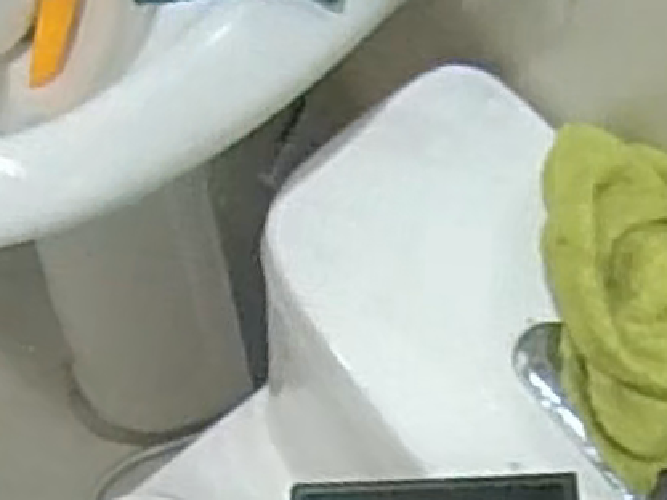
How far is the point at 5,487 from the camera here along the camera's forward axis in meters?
1.302

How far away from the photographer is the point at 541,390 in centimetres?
62.1

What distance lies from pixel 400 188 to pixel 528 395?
0.123 m

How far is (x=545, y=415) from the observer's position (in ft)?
2.020

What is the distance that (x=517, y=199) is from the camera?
0.651 meters

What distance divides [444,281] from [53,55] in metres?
0.229

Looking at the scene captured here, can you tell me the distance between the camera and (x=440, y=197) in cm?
65.3

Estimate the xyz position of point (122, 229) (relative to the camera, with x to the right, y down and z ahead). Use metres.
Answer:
(-0.171, -0.016, 1.032)

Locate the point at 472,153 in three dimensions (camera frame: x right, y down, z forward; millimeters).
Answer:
(73, -51, 670)

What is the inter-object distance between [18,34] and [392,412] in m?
0.266

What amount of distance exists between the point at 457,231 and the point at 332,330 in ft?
0.269

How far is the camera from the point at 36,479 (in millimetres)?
1324

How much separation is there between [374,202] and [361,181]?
1.4 cm

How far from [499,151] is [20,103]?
247mm

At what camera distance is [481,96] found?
69.5 cm

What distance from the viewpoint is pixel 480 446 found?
2.005ft

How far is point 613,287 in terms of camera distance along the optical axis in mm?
554

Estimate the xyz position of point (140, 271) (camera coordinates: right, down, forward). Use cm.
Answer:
(-16.3, 1.8, 106.9)
